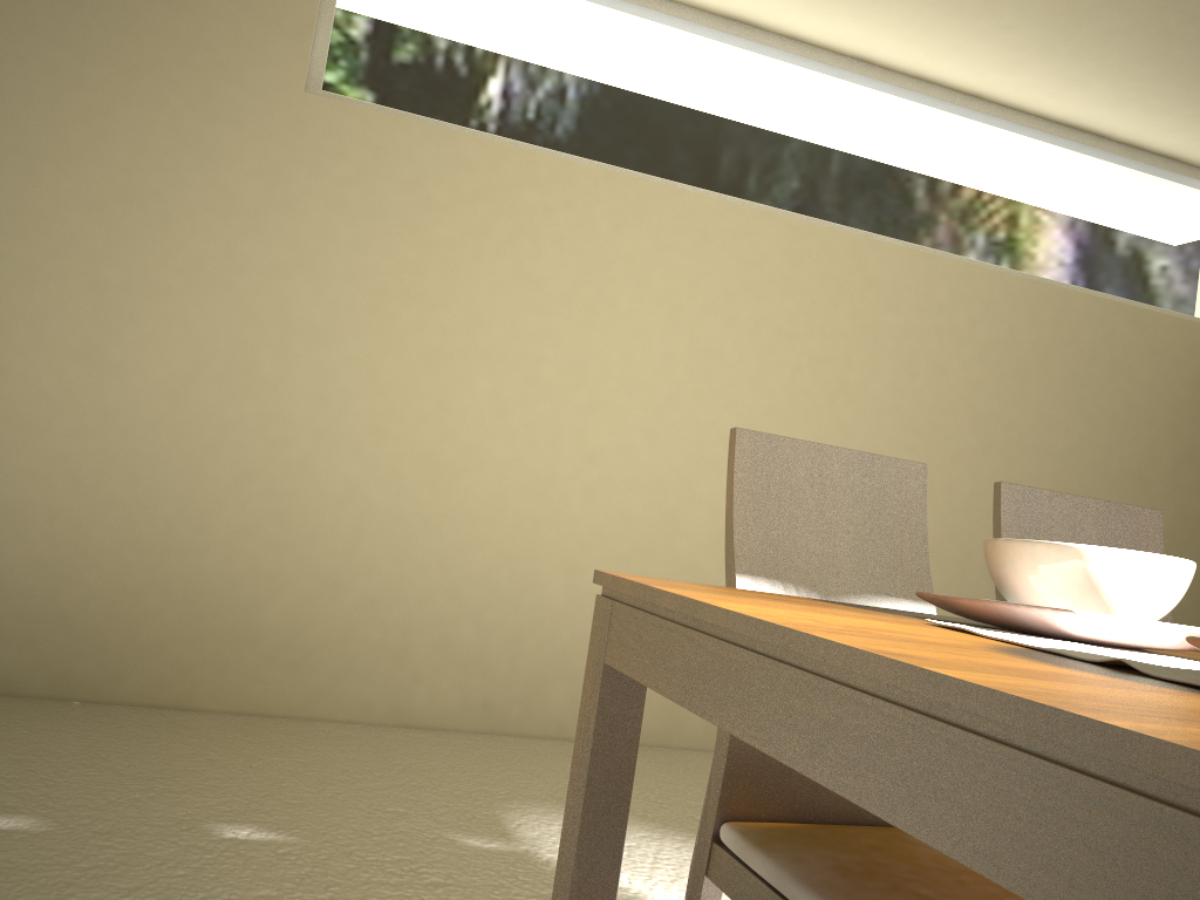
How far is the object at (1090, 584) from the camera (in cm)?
125.0
